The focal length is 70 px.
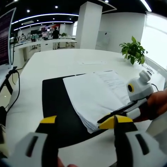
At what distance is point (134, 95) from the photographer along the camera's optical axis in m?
0.170

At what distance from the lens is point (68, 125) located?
0.626ft

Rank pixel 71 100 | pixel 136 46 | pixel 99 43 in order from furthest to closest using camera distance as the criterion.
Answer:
pixel 99 43
pixel 136 46
pixel 71 100

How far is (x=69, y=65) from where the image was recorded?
51.8 cm

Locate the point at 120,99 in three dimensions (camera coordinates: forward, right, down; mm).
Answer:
(289, 161, 70)

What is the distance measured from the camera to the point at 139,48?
0.664 metres

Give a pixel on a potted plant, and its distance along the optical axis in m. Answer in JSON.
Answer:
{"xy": [134, 52], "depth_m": 0.687}

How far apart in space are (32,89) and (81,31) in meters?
2.832

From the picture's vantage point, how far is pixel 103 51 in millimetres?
1166

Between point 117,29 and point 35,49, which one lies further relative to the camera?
point 35,49

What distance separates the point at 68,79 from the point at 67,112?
0.188m

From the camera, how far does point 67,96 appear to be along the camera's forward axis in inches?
11.14

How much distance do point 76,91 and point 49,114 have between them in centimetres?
14.8

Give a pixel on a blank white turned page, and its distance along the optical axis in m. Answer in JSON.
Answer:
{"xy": [88, 94], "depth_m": 0.302}

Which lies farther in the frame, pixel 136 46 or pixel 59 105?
pixel 136 46

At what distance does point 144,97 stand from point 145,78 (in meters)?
0.050

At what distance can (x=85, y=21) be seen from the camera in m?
1.985

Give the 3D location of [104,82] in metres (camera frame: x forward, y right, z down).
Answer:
(0.375, 0.112, -0.003)

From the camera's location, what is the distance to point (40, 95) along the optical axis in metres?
0.267
